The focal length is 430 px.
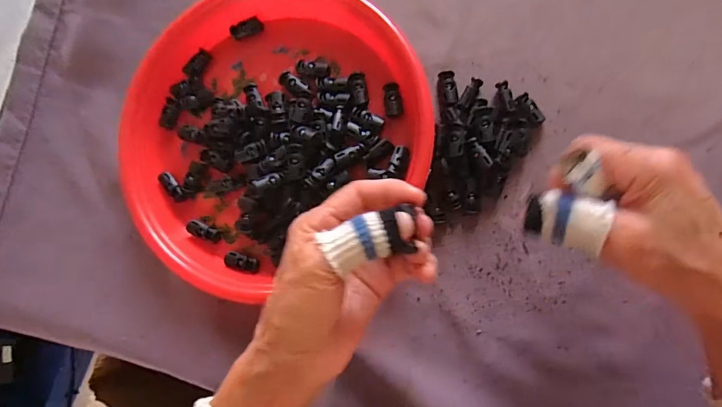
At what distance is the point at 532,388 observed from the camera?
308 millimetres

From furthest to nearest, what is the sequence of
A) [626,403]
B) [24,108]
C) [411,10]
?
[24,108] → [411,10] → [626,403]

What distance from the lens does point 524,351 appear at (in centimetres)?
31.3

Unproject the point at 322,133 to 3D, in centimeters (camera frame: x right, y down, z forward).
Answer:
(-2.9, -5.6, 34.5)

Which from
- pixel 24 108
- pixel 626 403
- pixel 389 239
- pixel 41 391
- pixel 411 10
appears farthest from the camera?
pixel 41 391

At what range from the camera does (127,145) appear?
0.382m

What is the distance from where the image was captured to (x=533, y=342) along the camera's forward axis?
31.3cm

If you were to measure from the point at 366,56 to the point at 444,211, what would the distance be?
0.476 feet

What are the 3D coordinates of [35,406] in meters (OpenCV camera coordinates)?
(-0.506, 0.318, 0.710)

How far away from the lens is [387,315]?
0.338 metres

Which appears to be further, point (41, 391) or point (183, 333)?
point (41, 391)

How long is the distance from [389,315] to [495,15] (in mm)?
255

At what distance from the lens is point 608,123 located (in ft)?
1.037

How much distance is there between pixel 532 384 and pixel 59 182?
17.61 inches

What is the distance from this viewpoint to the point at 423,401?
0.318 meters

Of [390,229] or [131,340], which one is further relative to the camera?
[131,340]

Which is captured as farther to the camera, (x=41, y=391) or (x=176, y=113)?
(x=41, y=391)

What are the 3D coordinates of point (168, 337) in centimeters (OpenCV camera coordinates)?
(-16.7, 11.8, 39.0)

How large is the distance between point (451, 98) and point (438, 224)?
0.101 m

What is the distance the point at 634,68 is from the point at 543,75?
6.5 centimetres

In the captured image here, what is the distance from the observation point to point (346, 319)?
24.9cm

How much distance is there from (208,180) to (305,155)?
10.1cm

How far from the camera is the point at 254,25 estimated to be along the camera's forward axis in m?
0.387
